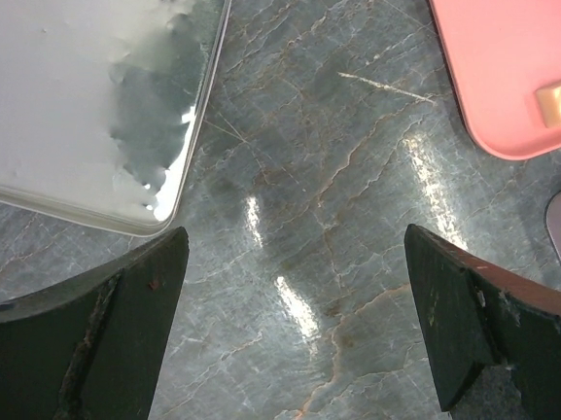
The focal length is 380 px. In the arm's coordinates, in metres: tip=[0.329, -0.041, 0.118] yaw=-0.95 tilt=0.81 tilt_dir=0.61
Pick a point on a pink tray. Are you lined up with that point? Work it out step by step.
Pink tray: at (520, 17)
Where the gripper would land if lowered straight down: (296, 204)
Offset right in the picture ≈ 0.146 m
Offset up in the picture ≈ 0.122 m
Picture right, in the arm's axes = (cos(yaw), sin(yaw)) = (cos(-0.95), sin(-0.95)) = (0.582, -0.813)
Picture up, in the arm's axes = (-sin(yaw), cos(yaw)) = (0.813, 0.582)
Move = offset right × picture right + offset up × picture up = 0.146 × (0.582, -0.813) + 0.122 × (0.813, 0.582) = (0.184, -0.048) m
New position = tip + move = (0.329, -0.041) + (0.184, -0.048) = (0.513, -0.089) m
Distance to move = √(0.184² + (-0.048)²) = 0.190 m
Lined up (within 0.02 m)? 0.190 ≥ 0.02, so no
